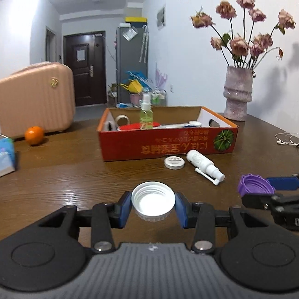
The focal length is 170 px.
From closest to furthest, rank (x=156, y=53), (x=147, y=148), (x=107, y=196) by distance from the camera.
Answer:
(x=107, y=196)
(x=147, y=148)
(x=156, y=53)

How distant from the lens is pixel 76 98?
4374 millimetres

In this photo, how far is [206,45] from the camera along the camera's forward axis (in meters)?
1.149

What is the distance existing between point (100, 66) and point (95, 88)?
61.9cm

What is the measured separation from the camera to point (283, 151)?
424mm

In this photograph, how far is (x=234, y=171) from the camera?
1.095ft

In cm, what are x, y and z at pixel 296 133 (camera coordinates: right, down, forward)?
(65.0, -7.6, 55.5)

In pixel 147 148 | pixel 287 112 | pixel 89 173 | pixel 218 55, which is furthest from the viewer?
pixel 218 55

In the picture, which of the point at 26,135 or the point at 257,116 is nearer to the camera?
the point at 26,135

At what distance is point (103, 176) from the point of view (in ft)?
1.064

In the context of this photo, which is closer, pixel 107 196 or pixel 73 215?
pixel 73 215

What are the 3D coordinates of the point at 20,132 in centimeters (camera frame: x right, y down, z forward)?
(-45.9, -6.2, 48.3)

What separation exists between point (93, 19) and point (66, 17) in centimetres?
75.7

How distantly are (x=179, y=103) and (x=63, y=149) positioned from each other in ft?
5.189

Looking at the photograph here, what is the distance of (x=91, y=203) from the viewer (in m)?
0.257

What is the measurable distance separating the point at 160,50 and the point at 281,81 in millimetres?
1991

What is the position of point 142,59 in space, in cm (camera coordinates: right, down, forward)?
(-13.9, -162.4, 282.3)

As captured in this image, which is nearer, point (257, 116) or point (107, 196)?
point (107, 196)

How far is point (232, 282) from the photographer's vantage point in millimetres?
36

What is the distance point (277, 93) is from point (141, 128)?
69.3 cm

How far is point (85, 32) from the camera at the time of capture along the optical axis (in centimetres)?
361.9

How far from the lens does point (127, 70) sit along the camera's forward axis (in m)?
2.842

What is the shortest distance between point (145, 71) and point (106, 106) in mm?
1877
